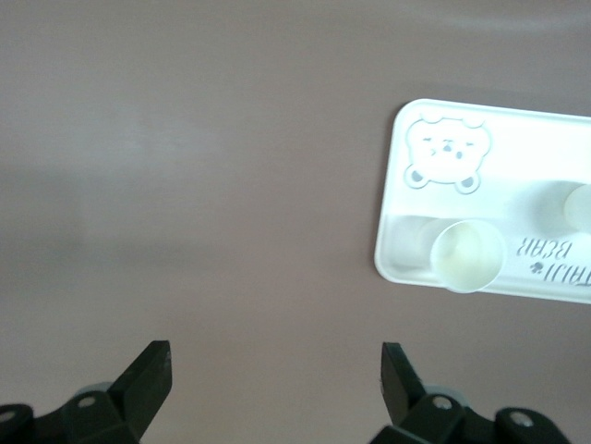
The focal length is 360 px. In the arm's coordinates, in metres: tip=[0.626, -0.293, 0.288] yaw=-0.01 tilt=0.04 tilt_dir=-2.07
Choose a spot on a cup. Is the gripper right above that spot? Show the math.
Cup: at (577, 203)
Going straight down, the gripper lands at: (295, 246)
Offset right in the picture: about 0.335 m
Offset up in the picture: about 0.048 m
Picture right, in the arm's axes = (cos(yaw), sin(yaw)) = (cos(-0.01), sin(-0.01)) = (1.000, -0.010)
Picture up, in the arm's axes = (-sin(yaw), cos(yaw)) = (0.010, 1.000)
Move = offset right * picture right + offset up * picture up = 0.335 * (1.000, -0.010) + 0.048 * (0.010, 1.000) = (0.335, 0.045) m
Goal = tip + move = (0.626, -0.293) + (0.335, 0.045) = (0.961, -0.248) m
Length of the move = sqrt(0.335^2 + 0.045^2) = 0.338 m
Lined up (within 0.02 m)? 0.338 >= 0.02, so no
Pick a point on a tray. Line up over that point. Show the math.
Tray: at (510, 171)
Going straight down, the gripper lands at: (295, 246)
Offset right in the picture: about 0.264 m
Offset up in the picture: about 0.089 m
Picture right, in the arm's axes = (cos(yaw), sin(yaw)) = (cos(-0.01), sin(-0.01)) = (1.000, -0.010)
Picture up, in the arm's axes = (-sin(yaw), cos(yaw)) = (0.010, 1.000)
Move = offset right * picture right + offset up * picture up = 0.264 * (1.000, -0.010) + 0.089 * (0.010, 1.000) = (0.265, 0.086) m
Goal = tip + move = (0.626, -0.293) + (0.265, 0.086) = (0.891, -0.207) m
Length of the move = sqrt(0.265^2 + 0.086^2) = 0.279 m
Lined up already (within 0.02 m)? 0.279 >= 0.02, so no
